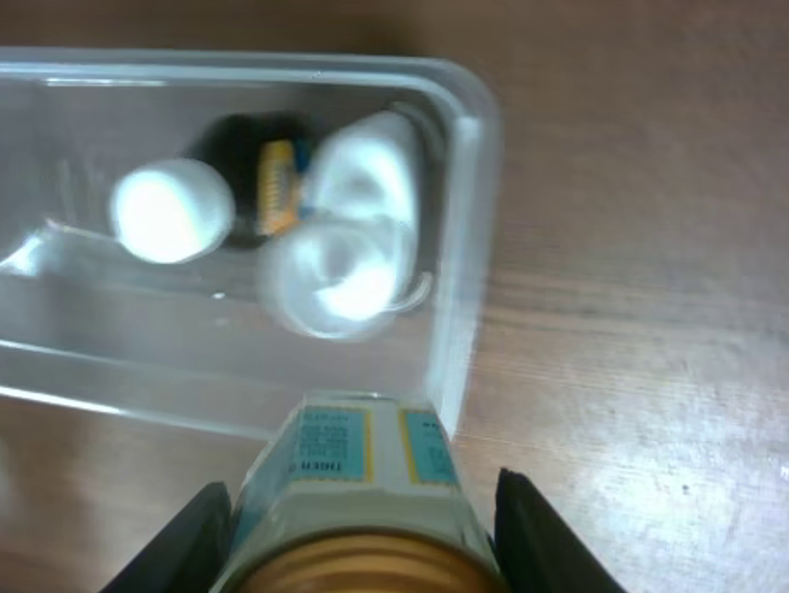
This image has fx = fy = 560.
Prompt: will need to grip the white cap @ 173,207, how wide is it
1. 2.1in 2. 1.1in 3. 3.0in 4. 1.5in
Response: 4

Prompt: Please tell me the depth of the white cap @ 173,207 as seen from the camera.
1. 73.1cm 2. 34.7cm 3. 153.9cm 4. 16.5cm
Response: 4

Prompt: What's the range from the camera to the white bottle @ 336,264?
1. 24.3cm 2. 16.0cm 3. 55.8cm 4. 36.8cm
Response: 2

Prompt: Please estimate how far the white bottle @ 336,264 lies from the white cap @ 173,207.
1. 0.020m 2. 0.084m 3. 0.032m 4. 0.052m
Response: 4

